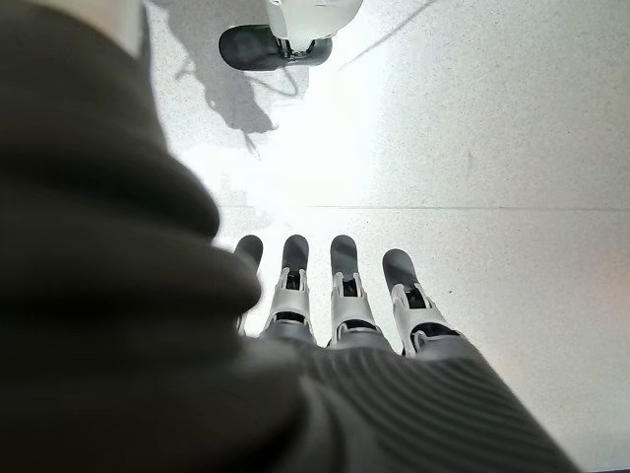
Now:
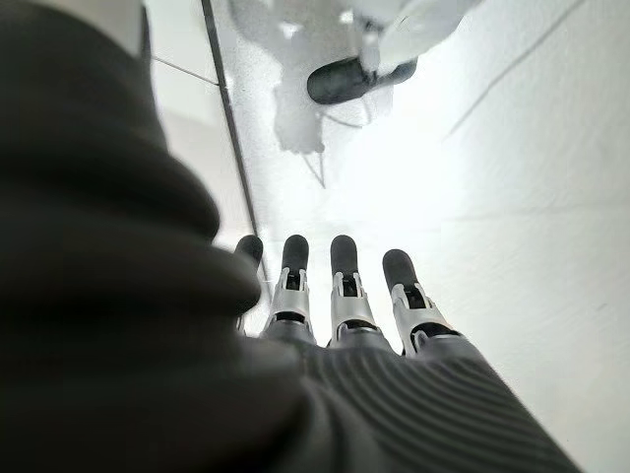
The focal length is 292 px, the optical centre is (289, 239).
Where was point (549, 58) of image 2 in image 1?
[443, 71]
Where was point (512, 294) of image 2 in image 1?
hidden
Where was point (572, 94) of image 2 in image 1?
[455, 108]
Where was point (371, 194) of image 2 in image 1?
[279, 170]
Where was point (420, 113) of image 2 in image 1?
[331, 99]
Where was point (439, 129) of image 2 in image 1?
[345, 118]
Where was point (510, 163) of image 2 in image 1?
[399, 161]
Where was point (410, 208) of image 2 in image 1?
[313, 189]
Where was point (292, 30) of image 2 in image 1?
out of view
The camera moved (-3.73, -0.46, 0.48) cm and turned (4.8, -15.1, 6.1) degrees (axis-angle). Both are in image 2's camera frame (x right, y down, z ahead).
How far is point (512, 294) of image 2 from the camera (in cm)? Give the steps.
Same point in image 1: hidden, so can't triangulate
Depth by eye ≈ 51.9 cm
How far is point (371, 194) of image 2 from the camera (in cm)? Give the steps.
Same point in image 1: (279, 170)
Lens distortion: small
With the camera's turn undone = (279, 170) rotated by (-4.8, 15.1, -6.1) degrees = (350, 192)
Shift in x = 350 - 371 = -21 px
Pixels from centre = 350 - 289 = 61 px
Depth = (focal length × move right - pixels from centre × move ahead) / shift = (292 × (-3.73) - 61 × 0.48) / (-21) = (-1089.16 - 29.28) / (-21) = -1118.44 / (-21) = 53.3 cm
